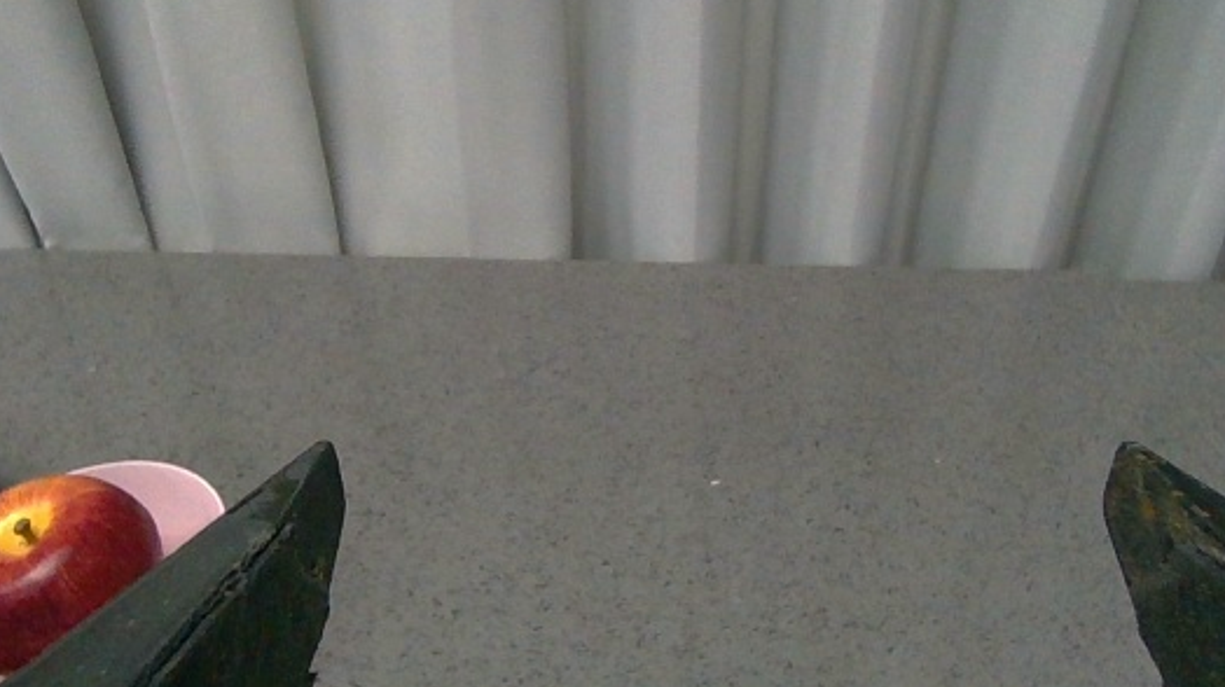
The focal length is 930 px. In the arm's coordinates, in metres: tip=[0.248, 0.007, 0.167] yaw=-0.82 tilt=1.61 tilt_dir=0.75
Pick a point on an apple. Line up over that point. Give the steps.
Apple: pixel (40, 568)
Where the gripper would land: below the picture
Gap right in the picture: about -0.235 m
Gap up in the picture: about 0.174 m
Picture right, in the arm's axes = (cos(yaw), sin(yaw)) = (cos(-0.82), sin(-0.82)) = (0.682, -0.731)
Picture up, in the arm's axes = (-sin(yaw), cos(yaw)) = (0.731, 0.682)
Move = gap right * picture right + gap up * picture up = -0.235 * (0.682, -0.731) + 0.174 * (0.731, 0.682) = (-0.033, 0.290) m
Goal = tip + move = (0.248, 0.007) + (-0.033, 0.290) = (0.215, 0.297) m
Distance to move = sqrt((-0.033)^2 + 0.290^2) = 0.292 m
Lined up already (within 0.02 m)? 0.292 >= 0.02, so no
